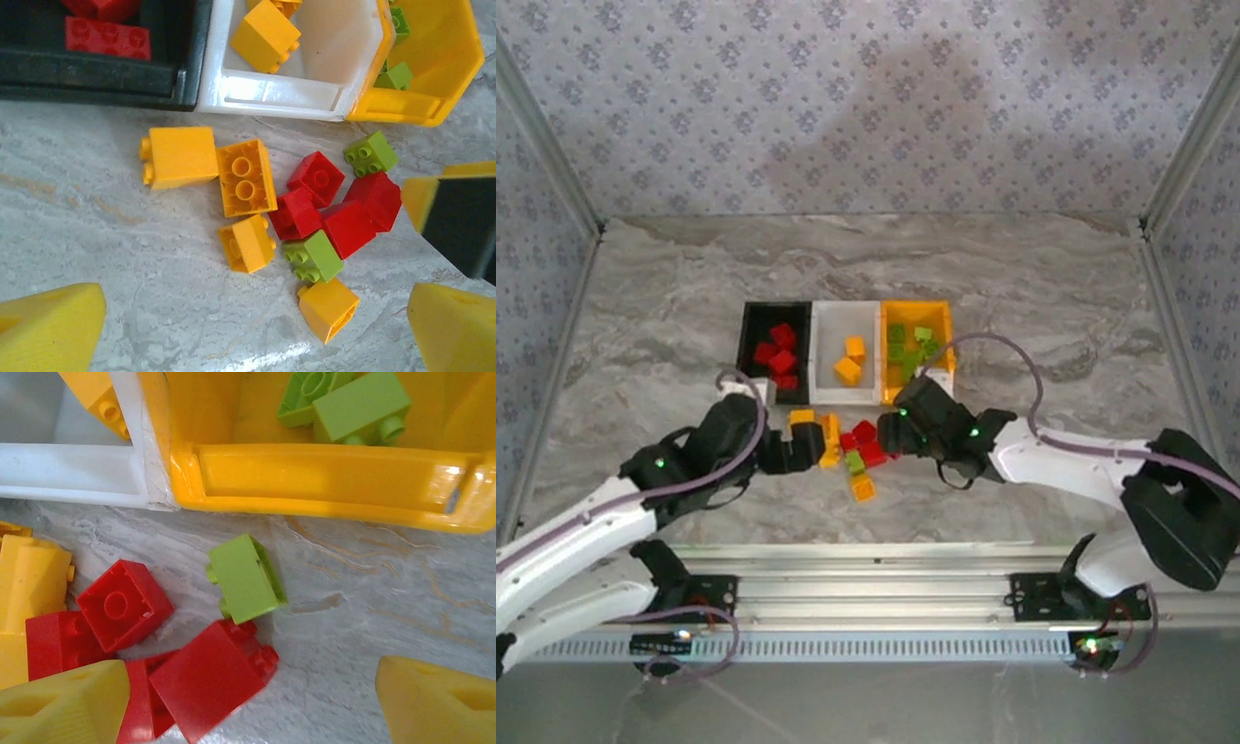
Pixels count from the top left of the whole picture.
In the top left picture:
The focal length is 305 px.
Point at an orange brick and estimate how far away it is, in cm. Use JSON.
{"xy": [246, 177], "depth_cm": 20.4}
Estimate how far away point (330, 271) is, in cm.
20.7
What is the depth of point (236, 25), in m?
0.250
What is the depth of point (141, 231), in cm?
19.3
